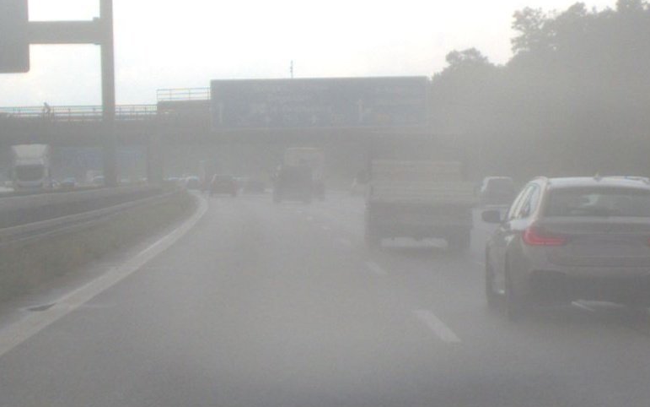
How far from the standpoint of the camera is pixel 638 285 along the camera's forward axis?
27.6m

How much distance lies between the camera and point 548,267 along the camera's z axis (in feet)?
90.5

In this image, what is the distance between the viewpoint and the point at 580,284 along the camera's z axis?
27607 mm

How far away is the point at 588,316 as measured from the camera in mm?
27592

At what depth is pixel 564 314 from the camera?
90.6ft

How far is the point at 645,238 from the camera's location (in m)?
27.5
